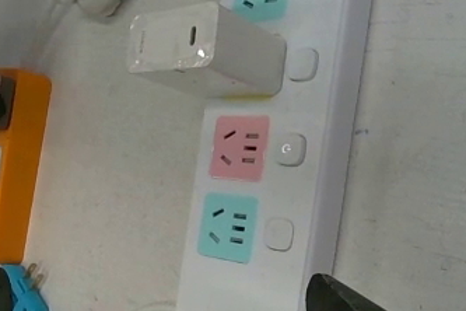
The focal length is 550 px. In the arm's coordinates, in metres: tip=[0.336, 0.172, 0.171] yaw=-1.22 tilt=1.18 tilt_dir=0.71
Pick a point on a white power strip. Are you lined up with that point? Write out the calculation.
White power strip: pixel (269, 191)
Where the gripper would land if lowered straight down: (375, 296)
Error right in the picture ≈ -0.039 m
Error up in the picture ≈ 0.051 m
Picture right, in the arm's axes = (cos(yaw), sin(yaw)) = (cos(-1.22), sin(-1.22)) = (0.344, -0.939)
Picture up, in the arm's axes = (-sin(yaw), cos(yaw)) = (0.939, 0.344)
Move = error right × picture right + error up × picture up = -0.039 × (0.344, -0.939) + 0.051 × (0.939, 0.344) = (0.034, 0.054) m
Goal = tip + move = (0.336, 0.172) + (0.034, 0.054) = (0.370, 0.226) m
Distance to move = √(0.034² + 0.054²) = 0.064 m
Lined up (within 0.02 m)? 0.064 ≥ 0.02, so no
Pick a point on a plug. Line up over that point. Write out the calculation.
Plug: pixel (203, 51)
Where the gripper would land if lowered straight down: (375, 296)
Error right in the picture ≈ -0.035 m
Error up in the picture ≈ 0.102 m
Picture right, in the arm's axes = (cos(yaw), sin(yaw)) = (cos(-1.22), sin(-1.22)) = (0.344, -0.939)
Picture up, in the arm's axes = (-sin(yaw), cos(yaw)) = (0.939, 0.344)
Move = error right × picture right + error up × picture up = -0.035 × (0.344, -0.939) + 0.102 × (0.939, 0.344) = (0.084, 0.068) m
Goal = tip + move = (0.336, 0.172) + (0.084, 0.068) = (0.420, 0.240) m
Distance to move = √(0.084² + 0.068²) = 0.108 m
Lined up before moving (within 0.02 m)? 0.108 ≥ 0.02, so no
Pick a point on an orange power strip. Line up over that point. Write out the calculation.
Orange power strip: pixel (7, 153)
Where the gripper would land if lowered straight down: (375, 296)
Error right in the picture ≈ -0.274 m
Error up in the picture ≈ 0.113 m
Picture right, in the arm's axes = (cos(yaw), sin(yaw)) = (cos(-1.22), sin(-1.22)) = (0.344, -0.939)
Picture up, in the arm's axes = (-sin(yaw), cos(yaw)) = (0.939, 0.344)
Move = error right × picture right + error up × picture up = -0.274 × (0.344, -0.939) + 0.113 × (0.939, 0.344) = (0.012, 0.296) m
Goal = tip + move = (0.336, 0.172) + (0.012, 0.296) = (0.348, 0.468) m
Distance to move = √(0.012² + 0.296²) = 0.296 m
Lined up before moving (within 0.02 m)? 0.296 ≥ 0.02, so no
